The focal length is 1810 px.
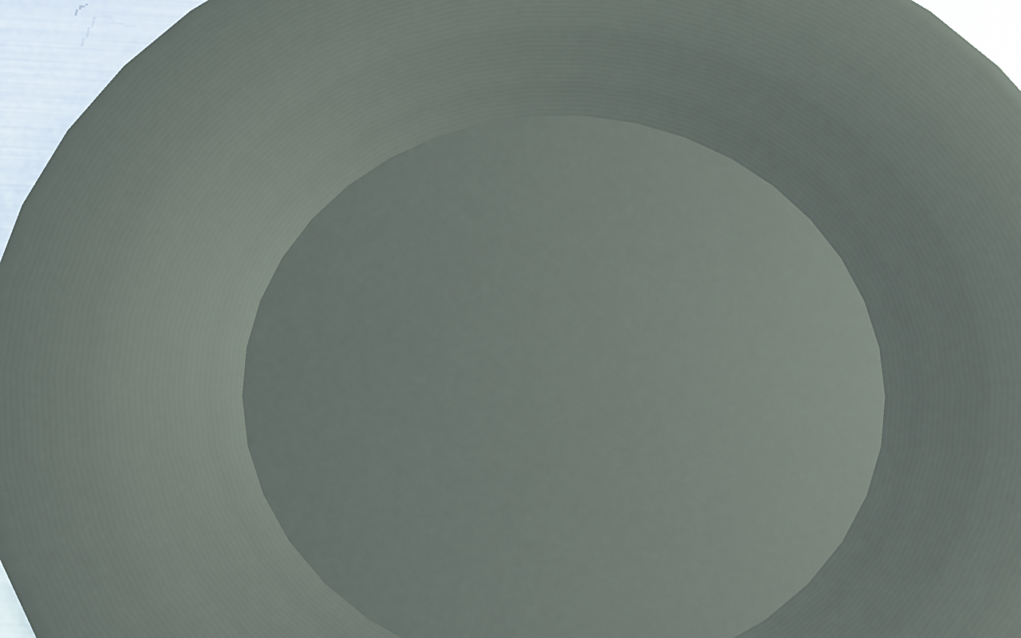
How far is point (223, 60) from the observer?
34.4 cm

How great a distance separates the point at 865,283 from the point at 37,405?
5.86 inches

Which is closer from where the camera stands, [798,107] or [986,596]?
[986,596]

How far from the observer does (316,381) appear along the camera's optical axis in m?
0.322

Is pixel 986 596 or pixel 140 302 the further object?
pixel 140 302

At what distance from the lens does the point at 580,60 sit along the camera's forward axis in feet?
1.160

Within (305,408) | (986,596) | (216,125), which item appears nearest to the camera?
(986,596)

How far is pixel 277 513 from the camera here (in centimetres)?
30.9

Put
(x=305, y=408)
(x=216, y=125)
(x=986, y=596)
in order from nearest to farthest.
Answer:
(x=986, y=596) < (x=305, y=408) < (x=216, y=125)

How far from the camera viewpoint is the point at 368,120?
0.348 metres

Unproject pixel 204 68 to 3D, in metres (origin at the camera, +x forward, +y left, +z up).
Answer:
(0.343, 0.058, 0.048)

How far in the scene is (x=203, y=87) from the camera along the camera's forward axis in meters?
0.341

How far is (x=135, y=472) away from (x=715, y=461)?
0.099 meters

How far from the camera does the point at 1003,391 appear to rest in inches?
12.29

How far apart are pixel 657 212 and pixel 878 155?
43 mm

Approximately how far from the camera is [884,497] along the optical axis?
0.309 meters

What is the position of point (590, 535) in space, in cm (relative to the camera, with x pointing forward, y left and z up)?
(30.7, -1.4, -3.7)

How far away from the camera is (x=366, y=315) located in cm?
32.9

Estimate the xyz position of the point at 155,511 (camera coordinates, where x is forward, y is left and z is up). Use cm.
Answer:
(30.1, 5.9, -3.2)

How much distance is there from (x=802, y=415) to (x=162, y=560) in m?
0.113

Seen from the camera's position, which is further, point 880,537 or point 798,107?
point 798,107

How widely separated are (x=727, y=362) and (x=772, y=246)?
27 millimetres

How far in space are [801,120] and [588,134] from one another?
0.041 metres
